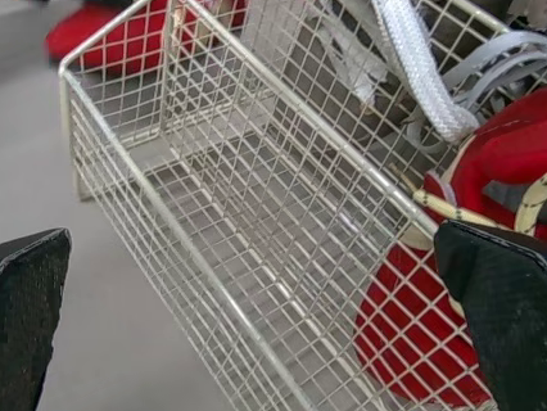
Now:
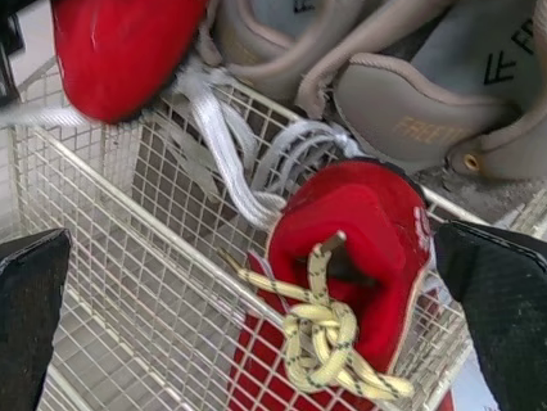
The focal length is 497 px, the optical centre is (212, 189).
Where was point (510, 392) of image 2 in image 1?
on the gripper
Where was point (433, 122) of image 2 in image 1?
out of view
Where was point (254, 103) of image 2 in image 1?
[452, 7]
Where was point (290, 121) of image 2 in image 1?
[496, 33]
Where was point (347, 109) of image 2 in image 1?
out of view
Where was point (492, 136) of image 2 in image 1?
out of view
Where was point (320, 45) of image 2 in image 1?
out of view
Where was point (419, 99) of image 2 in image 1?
out of view
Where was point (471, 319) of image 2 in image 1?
on the gripper
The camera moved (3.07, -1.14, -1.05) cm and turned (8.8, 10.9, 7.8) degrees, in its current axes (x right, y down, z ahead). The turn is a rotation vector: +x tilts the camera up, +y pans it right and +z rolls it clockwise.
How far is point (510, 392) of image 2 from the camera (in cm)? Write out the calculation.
Match in image 1: it moves with the camera, so can't triangulate
Depth by eye ~ 7.7 cm
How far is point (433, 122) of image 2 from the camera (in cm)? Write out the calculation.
Match in image 1: out of view, so can't triangulate
Depth by eye ~ 19.5 cm
